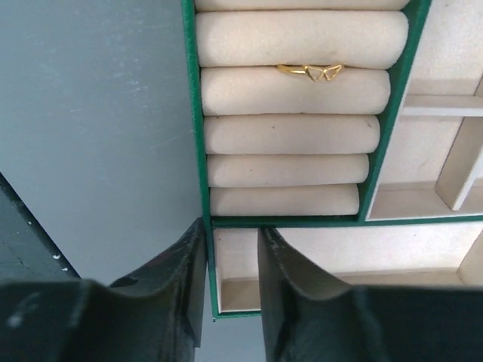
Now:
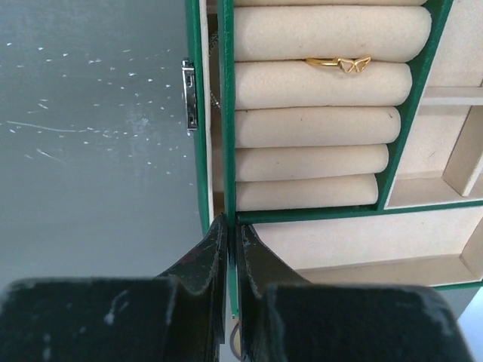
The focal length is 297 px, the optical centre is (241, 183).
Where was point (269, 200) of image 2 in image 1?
moved
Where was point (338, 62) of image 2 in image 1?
moved
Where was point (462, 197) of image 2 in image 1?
moved
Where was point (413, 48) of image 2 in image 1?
moved
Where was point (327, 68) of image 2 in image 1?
moved
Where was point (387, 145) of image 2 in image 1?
moved
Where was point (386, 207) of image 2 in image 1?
moved
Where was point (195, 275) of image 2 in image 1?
on the gripper
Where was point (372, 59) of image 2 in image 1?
moved
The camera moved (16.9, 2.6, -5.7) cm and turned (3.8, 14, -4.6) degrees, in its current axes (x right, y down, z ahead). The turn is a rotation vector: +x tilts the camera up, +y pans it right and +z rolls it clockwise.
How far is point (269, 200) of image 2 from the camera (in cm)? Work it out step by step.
Match in image 1: it moved, so can't triangulate
Depth by eye ≈ 12.3 cm
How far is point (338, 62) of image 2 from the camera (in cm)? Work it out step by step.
Match in image 1: it moved, so can't triangulate
Depth by eye ≈ 9.6 cm
